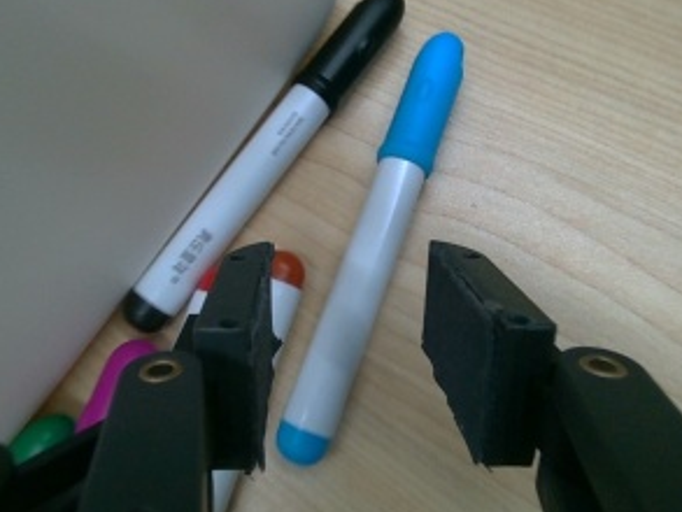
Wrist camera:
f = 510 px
Prompt: A gripper sweeps horizontally across the image from the right edge to the left edge. Which does it pass first, the black-capped marker located at (266, 164) or the blue-capped marker located at (373, 233)?
Response: the blue-capped marker

Prompt: Reading across the image the way English is read, which one comes later, the black-capped marker located at (266, 164) or the blue-capped marker located at (373, 233)?
Response: the blue-capped marker

